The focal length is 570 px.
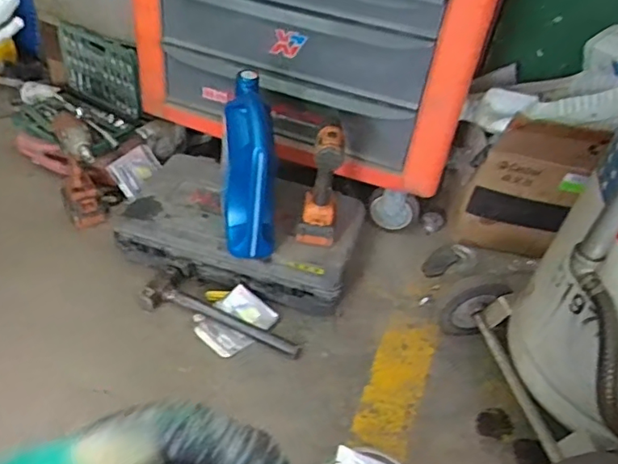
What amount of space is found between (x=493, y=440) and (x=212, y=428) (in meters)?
0.86

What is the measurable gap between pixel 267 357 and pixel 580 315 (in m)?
0.56

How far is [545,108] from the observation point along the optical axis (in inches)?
42.27

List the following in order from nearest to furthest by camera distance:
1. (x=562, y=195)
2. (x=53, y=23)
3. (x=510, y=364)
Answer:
(x=510, y=364) → (x=562, y=195) → (x=53, y=23)

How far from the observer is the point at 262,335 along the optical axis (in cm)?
110.9

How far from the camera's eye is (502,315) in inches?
42.18

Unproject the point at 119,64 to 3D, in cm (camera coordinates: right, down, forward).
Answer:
(-46.3, -40.8, 135.1)

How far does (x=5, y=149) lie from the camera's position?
1405mm

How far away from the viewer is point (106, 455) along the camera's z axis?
239mm

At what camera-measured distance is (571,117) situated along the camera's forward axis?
1.05 metres

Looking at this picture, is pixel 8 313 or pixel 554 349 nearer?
pixel 554 349

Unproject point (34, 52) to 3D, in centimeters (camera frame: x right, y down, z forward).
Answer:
(-80.9, -52.7, 161.8)

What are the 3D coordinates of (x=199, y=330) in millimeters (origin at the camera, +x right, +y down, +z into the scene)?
(-218, 196, 1116)

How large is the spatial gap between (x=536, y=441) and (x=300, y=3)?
3.083ft

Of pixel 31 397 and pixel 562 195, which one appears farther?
pixel 562 195

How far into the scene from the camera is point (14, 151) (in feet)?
4.66

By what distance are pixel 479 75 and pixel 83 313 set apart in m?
1.02

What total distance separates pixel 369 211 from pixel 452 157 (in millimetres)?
250

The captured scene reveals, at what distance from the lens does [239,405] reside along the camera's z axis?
0.99 m

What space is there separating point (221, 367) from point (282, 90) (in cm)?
59.3

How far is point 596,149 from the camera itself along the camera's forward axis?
0.96 m

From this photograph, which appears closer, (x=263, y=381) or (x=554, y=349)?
(x=554, y=349)

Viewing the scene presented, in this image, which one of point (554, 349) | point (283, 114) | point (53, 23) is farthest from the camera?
point (53, 23)
